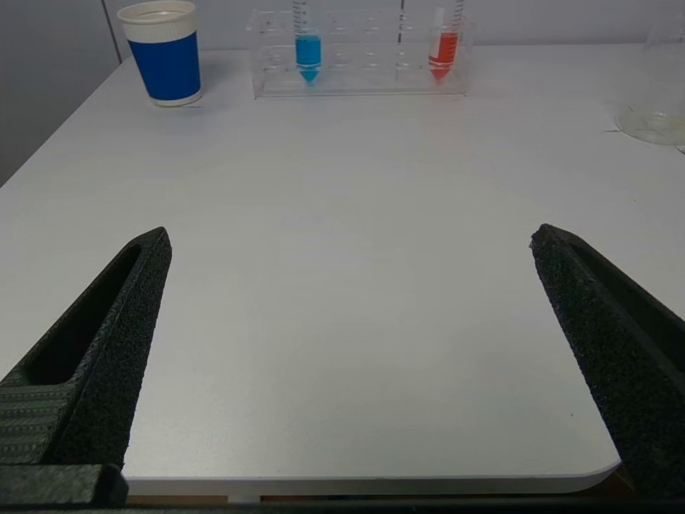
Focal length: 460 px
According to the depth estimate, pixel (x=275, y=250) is 0.319 m from the camera.
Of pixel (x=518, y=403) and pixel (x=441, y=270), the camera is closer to pixel (x=518, y=403).
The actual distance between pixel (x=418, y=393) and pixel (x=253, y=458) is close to 0.087 m.
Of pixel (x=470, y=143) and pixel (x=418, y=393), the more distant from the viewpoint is pixel (x=470, y=143).
